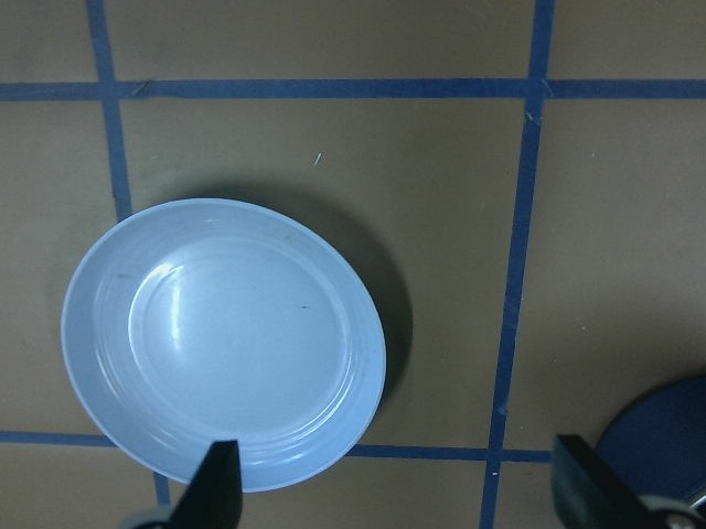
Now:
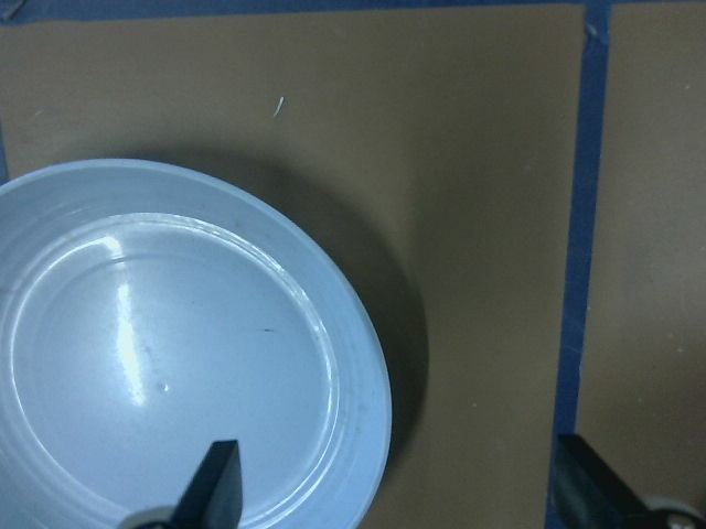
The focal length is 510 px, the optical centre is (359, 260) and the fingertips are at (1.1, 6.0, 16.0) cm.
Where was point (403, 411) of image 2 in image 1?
[394, 363]
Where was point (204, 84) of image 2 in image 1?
[267, 143]
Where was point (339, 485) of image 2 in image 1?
[349, 410]
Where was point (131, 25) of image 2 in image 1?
[219, 102]
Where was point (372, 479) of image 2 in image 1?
[371, 407]
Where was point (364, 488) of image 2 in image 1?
[366, 413]
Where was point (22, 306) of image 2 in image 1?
[139, 288]
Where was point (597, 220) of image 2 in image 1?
[529, 241]
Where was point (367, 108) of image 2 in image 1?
[377, 162]
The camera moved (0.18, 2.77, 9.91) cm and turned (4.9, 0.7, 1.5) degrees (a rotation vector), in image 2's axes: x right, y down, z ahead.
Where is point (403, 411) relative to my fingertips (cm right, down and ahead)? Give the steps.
In image 1: (394, 363)
Lens distortion: small, but the point shifts too little to triangulate reliably
Depth ≈ 22.6 cm
Right of the camera = (x - centre x) · depth / focal length = (403 - 359) · 22.6 / 510 = 1.9 cm
Down from the camera = (y - centre y) · depth / focal length = (411 - 260) · 22.6 / 510 = 6.7 cm
Offset = (right, down, depth) - fingertips = (1.9, 6.7, 22.6) - (1.1, 6.0, 16.0) = (0.8, 0.7, 6.6) cm
Between the fingers? no
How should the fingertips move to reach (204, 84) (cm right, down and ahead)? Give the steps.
In image 1: (267, 143)
Lens distortion: small
Corrected for the turn = (267, 143) rotated by (-4.9, -0.7, -1.5) degrees = (260, 190)
Disparity in y = 190 - 84 = 106 px
Pixels from centre = 190 - 260 = -70 px
Depth = (focal length · move down - pixels from centre · move ahead) / disparity = (510 · 2.77 - (-70) · 9.91) / 106 = (1412.7 - (-693.7)) / 106 = 2106.4 / 106 = 19.9 cm
Right of the camera = (x - centre x) · depth / focal length = (204 - 359) · 19.9 / 510 = -6.0 cm
Down from the camera = (y - centre y) · depth / focal length = (84 - 260) · 19.9 / 510 = -6.9 cm
Offset = (right, down, depth) - fingertips = (-6.0, -6.9, 19.9) - (1.1, 6.0, 16.0) = (-7.1, -12.9, 3.9) cm
Between the fingers? no
